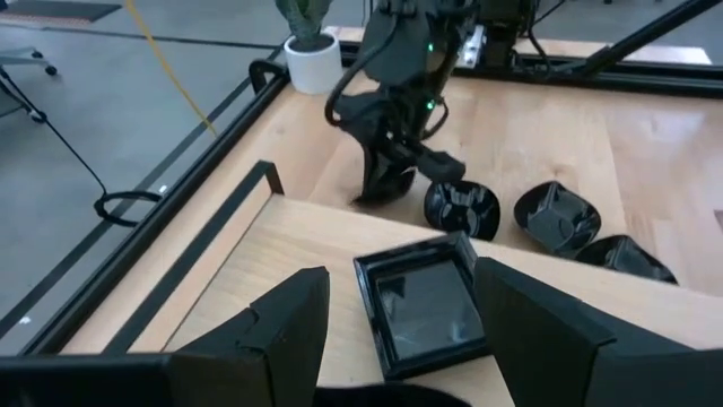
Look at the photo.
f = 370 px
Question: To set a cup down right next to the shiny black dish at <558, 218>, which side of the image should it go on, left or right?
[A] right
[B] left
Answer: A

Question: Cutting the print down the middle and keeping only the left piece, would you still have most of the shiny black dish at <558, 218>?
[A] no
[B] yes
Answer: A

